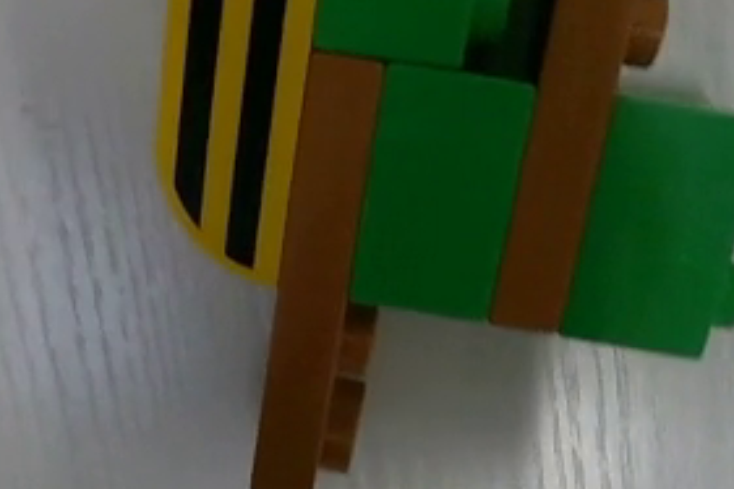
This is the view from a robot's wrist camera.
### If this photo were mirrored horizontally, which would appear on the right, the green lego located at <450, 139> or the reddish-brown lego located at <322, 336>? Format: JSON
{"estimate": "the reddish-brown lego"}

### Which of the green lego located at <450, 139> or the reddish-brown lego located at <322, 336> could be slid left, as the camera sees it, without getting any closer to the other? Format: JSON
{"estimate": "the reddish-brown lego"}

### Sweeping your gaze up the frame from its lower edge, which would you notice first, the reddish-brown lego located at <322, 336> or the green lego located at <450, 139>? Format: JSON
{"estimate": "the reddish-brown lego"}

